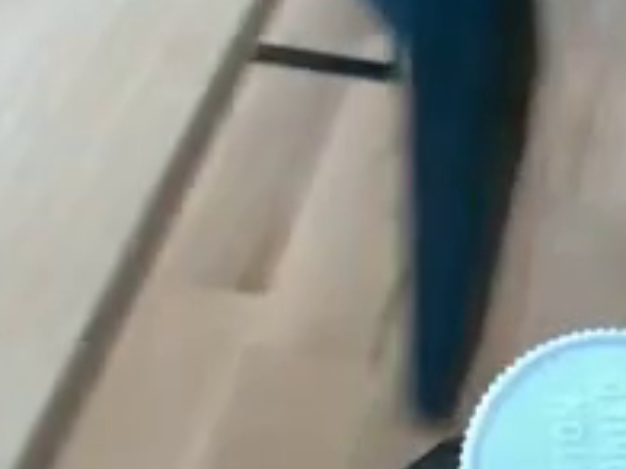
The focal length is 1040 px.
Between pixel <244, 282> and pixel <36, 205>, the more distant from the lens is pixel <244, 282>.
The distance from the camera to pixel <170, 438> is 34.4 cm.
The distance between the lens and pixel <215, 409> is 35.0 cm.
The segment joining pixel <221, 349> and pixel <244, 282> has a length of 3.1 cm.
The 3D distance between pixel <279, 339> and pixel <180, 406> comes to 4.1 cm.
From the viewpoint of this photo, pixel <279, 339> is 36.8 cm away.
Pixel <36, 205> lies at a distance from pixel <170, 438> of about 14.9 cm.
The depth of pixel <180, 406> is 35.2 cm.
